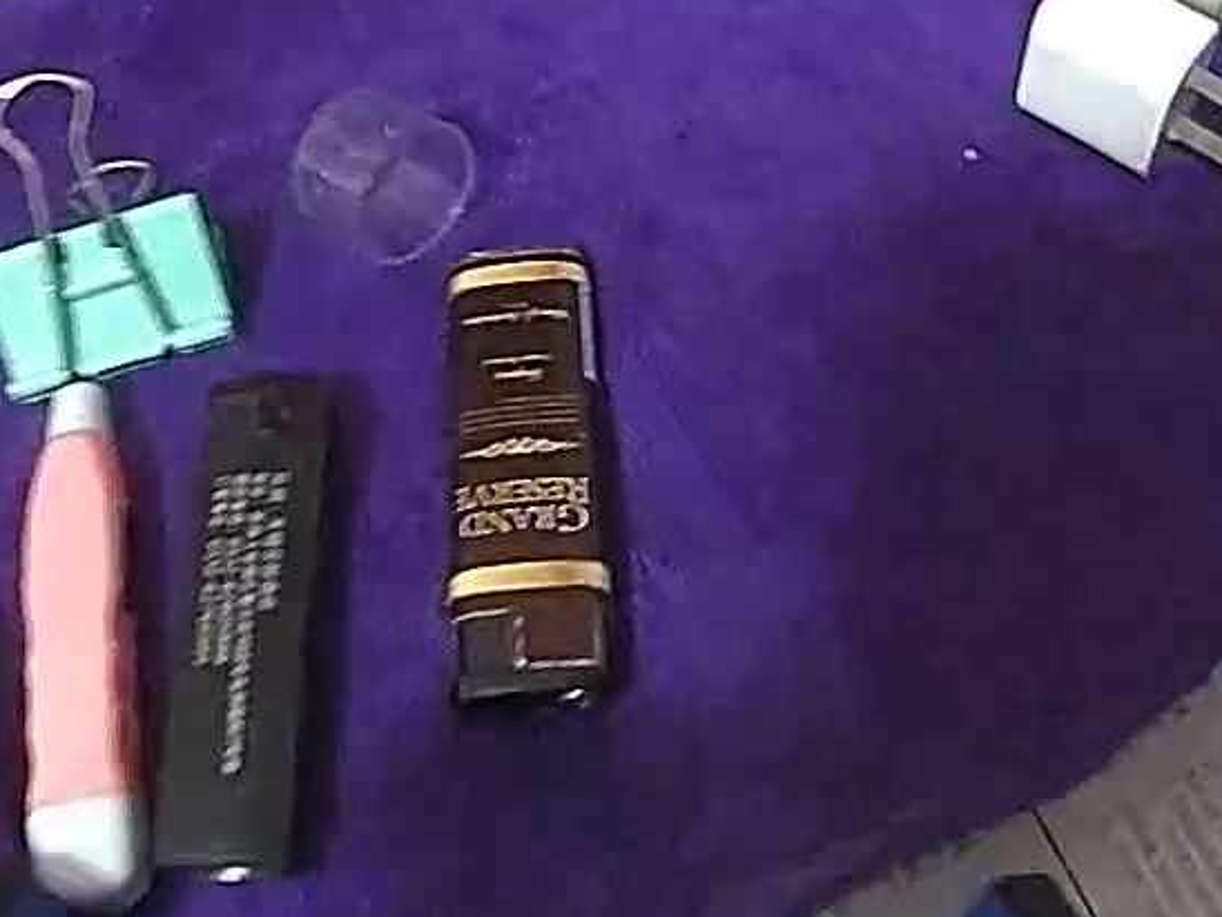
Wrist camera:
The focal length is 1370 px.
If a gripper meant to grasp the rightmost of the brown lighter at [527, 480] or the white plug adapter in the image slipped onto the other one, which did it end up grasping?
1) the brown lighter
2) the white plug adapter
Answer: 1
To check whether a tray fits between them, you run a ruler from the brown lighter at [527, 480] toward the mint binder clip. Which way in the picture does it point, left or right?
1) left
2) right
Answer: 1
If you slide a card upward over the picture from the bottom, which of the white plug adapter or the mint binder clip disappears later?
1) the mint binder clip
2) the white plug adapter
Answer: 2
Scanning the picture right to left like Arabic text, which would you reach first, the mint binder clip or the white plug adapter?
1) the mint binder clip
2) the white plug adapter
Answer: 2
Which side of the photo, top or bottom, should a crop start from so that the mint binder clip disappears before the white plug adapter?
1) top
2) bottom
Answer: 2
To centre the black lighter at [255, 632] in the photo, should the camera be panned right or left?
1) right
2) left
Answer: 2
